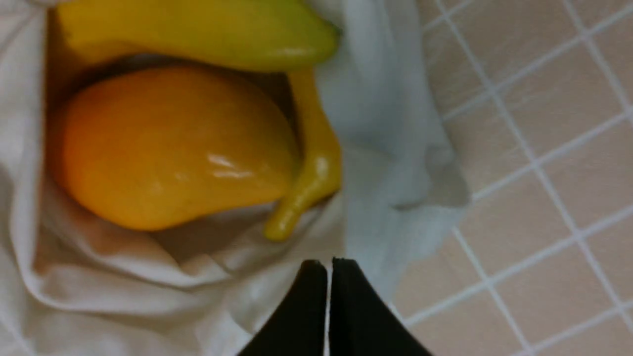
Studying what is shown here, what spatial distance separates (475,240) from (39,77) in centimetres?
19.1

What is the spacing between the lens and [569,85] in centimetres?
19.5

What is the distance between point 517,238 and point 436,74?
0.08 metres

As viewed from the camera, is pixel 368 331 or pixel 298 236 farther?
pixel 298 236

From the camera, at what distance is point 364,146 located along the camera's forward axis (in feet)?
0.58

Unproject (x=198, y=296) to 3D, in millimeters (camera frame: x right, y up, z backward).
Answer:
(-50, -47, -185)

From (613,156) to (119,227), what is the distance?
0.21m

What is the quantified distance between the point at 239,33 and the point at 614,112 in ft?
0.53

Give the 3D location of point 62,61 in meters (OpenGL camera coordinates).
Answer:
(-0.100, 0.048, -0.176)

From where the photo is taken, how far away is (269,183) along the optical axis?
170mm

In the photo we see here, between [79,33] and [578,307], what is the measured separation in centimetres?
24.1

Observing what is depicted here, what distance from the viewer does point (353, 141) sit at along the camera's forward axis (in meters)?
0.17

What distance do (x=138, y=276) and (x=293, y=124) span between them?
3.54 inches

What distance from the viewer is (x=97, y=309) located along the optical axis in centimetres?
17.8

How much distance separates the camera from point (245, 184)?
0.17 m

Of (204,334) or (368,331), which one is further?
(204,334)

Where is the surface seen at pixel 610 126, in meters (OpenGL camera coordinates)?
(0.127, 0.025, -0.194)

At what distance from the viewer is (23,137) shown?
0.532ft

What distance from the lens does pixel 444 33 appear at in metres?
0.20

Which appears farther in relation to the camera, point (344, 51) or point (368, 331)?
point (344, 51)

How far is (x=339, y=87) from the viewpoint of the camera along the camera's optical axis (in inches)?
6.73
